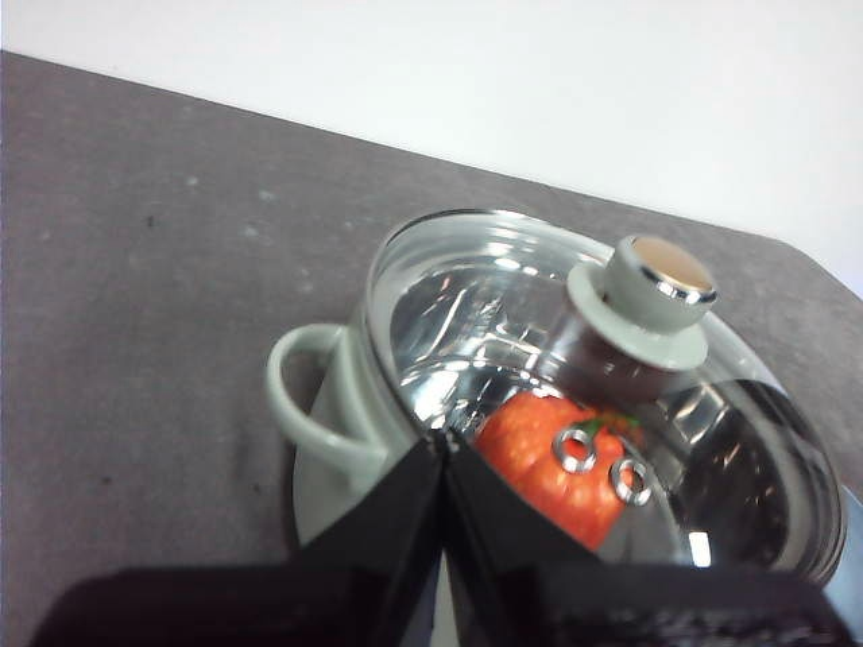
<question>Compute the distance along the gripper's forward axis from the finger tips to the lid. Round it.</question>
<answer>Moving straight along its axis, the tool tip reaches the level of the lid after 24cm.</answer>
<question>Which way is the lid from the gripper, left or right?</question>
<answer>In this image, the lid sits on the gripper's right.</answer>
